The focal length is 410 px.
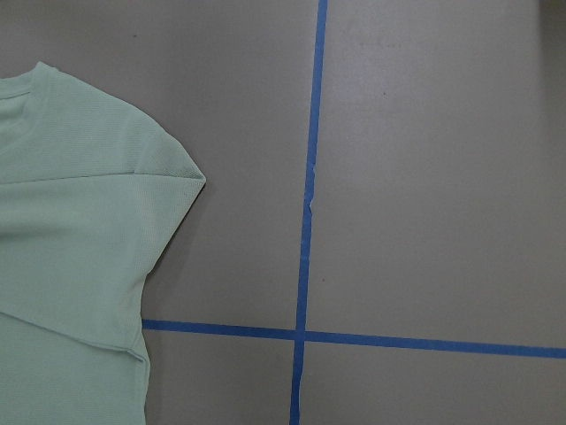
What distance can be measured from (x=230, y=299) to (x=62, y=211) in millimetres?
202

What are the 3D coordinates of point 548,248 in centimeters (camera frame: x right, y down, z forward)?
(27.3, 3.8, 42.1)

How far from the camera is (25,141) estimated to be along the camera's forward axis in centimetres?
45.5

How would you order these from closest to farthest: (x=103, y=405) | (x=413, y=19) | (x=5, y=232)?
(x=103, y=405) < (x=5, y=232) < (x=413, y=19)

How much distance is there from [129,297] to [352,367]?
0.778 ft

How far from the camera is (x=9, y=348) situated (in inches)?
16.42

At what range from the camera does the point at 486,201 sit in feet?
1.412

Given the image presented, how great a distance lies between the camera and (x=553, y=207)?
42.7 cm

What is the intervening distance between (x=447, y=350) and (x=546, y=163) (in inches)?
8.81

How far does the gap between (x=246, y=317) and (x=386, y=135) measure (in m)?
0.244

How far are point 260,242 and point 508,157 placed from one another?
0.921 feet

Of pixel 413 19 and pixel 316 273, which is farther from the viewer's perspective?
pixel 413 19

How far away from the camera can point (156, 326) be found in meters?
0.420

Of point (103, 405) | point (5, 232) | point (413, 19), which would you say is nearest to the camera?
point (103, 405)

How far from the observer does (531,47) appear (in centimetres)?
45.6

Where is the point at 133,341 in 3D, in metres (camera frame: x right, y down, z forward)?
(-0.151, 0.130, 0.409)

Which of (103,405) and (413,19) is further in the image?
(413,19)

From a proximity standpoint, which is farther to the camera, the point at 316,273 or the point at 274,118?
the point at 274,118

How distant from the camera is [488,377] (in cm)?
40.3

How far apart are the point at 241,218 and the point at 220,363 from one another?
0.149 meters

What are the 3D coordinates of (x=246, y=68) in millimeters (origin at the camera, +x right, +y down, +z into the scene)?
(-43, -161, 463)

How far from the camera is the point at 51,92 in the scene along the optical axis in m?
0.462

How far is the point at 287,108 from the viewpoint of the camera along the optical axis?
45.4 cm
